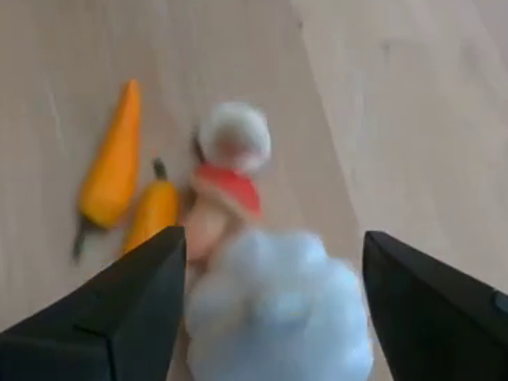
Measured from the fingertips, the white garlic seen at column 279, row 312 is 17 mm away.
